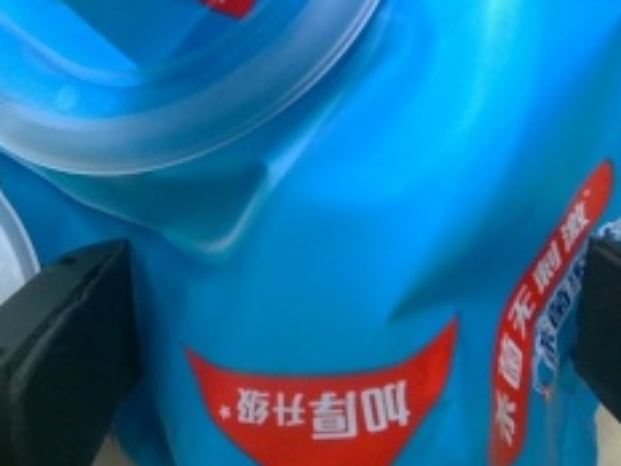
pixel (360, 14) depth from viewpoint: 8.2 centimetres.
estimated depth of pixel (338, 443): 7.9 centimetres.
pixel (421, 226) distance from viewpoint: 8.0 centimetres.
pixel (46, 271) distance from lens: 8.0 centimetres.
